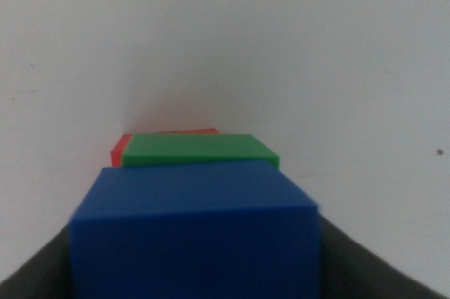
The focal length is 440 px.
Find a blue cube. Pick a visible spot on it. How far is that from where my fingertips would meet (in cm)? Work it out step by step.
Where the fingertips would meet: pixel (198, 249), depth ~ 11.9 cm
Blue cube: pixel (194, 233), depth ~ 10.4 cm
Forward = object depth - fingertip depth = 10.4 - 11.9 = -1.5 cm
Right of the fingertips ~ -0.1 cm
Down from the fingertips ~ -0.8 cm
Total distance = sqrt(forward**2 + right**2 + down**2) = sqrt((-1.5)**2 + (-0.1)**2 + (-0.8)**2) = 1.7 cm
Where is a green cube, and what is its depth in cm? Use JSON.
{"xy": [152, 148], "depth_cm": 18.6}
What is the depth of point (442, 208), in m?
0.258
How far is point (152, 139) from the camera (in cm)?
20.6
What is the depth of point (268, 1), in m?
0.240
